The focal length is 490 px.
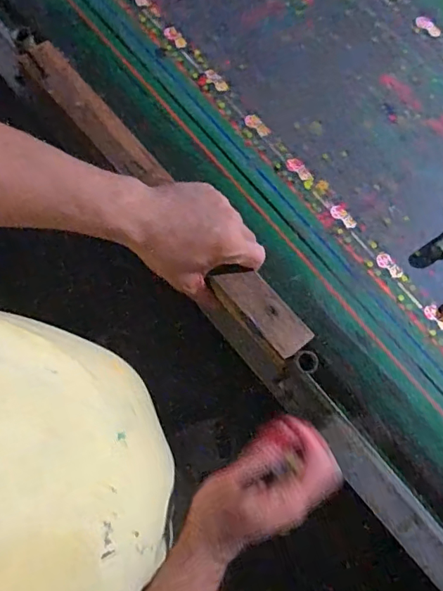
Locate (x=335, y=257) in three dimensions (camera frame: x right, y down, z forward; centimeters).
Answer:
(12.9, -4.4, 55.3)

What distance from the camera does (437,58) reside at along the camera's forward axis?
0.60m

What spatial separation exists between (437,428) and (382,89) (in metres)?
0.40

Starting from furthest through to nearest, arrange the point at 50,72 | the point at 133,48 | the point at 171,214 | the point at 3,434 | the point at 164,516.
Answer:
the point at 133,48, the point at 50,72, the point at 171,214, the point at 164,516, the point at 3,434

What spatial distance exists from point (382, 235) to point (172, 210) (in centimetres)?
25.6

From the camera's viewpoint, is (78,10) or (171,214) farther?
(78,10)

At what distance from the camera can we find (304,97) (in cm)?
58.2

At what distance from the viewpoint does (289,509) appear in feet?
1.32

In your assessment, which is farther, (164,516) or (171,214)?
(171,214)

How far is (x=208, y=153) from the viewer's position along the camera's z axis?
576mm

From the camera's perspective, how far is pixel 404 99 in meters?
0.59

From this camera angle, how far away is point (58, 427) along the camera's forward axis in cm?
31.7

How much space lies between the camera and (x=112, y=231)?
44.1 centimetres

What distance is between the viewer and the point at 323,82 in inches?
23.17

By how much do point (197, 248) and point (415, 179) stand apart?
0.965 ft

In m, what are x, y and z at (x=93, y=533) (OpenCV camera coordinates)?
(-0.083, 0.154, 0.312)

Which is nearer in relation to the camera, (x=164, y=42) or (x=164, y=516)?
(x=164, y=516)

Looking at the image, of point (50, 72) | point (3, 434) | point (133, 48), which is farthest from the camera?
point (133, 48)

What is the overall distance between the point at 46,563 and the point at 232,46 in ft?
1.88

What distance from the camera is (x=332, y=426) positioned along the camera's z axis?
1.719ft

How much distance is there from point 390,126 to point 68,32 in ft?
1.35

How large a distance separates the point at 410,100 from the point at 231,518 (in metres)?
0.51

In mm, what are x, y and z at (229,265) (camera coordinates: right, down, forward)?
(8, -30, 485)
